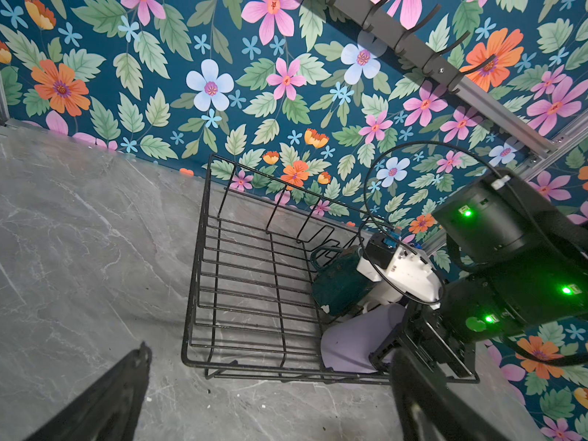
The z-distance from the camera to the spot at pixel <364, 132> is 61 centimetres.
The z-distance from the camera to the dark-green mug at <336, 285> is 42 centimetres.
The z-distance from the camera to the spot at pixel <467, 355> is 26 centimetres.
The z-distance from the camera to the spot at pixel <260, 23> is 42 centimetres.
